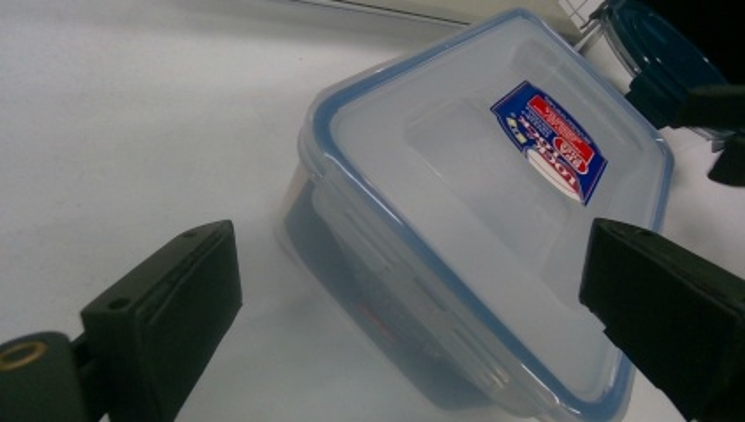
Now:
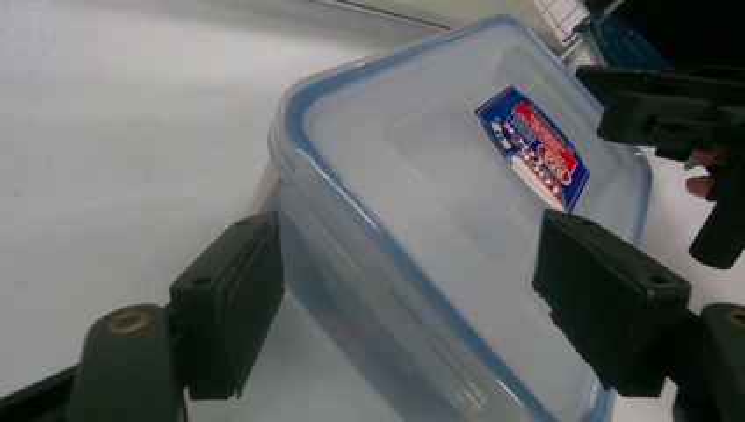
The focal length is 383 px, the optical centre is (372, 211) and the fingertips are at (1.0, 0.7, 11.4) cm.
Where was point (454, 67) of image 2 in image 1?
[469, 67]
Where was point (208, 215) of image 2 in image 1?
[244, 216]
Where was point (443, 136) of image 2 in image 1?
[461, 134]
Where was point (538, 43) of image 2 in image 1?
[553, 34]
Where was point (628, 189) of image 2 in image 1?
[648, 175]
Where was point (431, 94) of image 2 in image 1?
[448, 94]
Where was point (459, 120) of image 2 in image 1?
[475, 115]
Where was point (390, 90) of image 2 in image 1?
[409, 93]
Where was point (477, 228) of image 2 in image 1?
[496, 220]
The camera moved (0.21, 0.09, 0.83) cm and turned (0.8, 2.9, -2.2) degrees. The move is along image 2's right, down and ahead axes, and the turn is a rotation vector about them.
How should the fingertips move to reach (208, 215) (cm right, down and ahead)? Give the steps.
In image 1: (244, 216)
Lens distortion: small
Corrected for the turn = (244, 216) rotated by (-0.8, -2.9, 2.2) degrees = (222, 216)
Disparity in x = 222 - 208 = 14 px
Pixels from centre = 222 - 372 = -150 px
Depth = (focal length * move right - pixels from centre * move ahead) / disparity = (383 * 0.21 - (-150) * 0.83) / 14 = (80.43 - (-124.5)) / 14 = 204.93 / 14 = 14.6 cm
Right of the camera = (x - centre x) * depth / focal length = (208 - 372) * 14.6 / 383 = -6.3 cm
Down from the camera = (y - centre y) * depth / focal length = (215 - 211) * 14.6 / 383 = 0.2 cm
Offset = (right, down, depth) - fingertips = (-6.3, 0.2, 14.6) - (1.0, 0.7, 11.4) = (-7.3, -0.5, 3.2) cm
If I closed now, would that point be between the fingertips? no
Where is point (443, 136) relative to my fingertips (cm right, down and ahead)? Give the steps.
In image 1: (461, 134)
Lens distortion: small
Corrected for the turn = (461, 134) rotated by (-0.8, -2.9, 2.2) degrees = (443, 143)
Disparity in y = 143 - 136 = 7 px, too small to triangulate
Estimated depth ~ 12.8 cm
Right of the camera = (x - centre x) * depth / focal length = (443 - 372) * 12.8 / 383 = 2.4 cm
Down from the camera = (y - centre y) * depth / focal length = (136 - 211) * 12.8 / 383 = -2.5 cm
Offset = (right, down, depth) - fingertips = (2.4, -2.5, 12.8) - (1.0, 0.7, 11.4) = (1.4, -3.2, 1.4) cm
If I closed now, would that point be between the fingertips? no
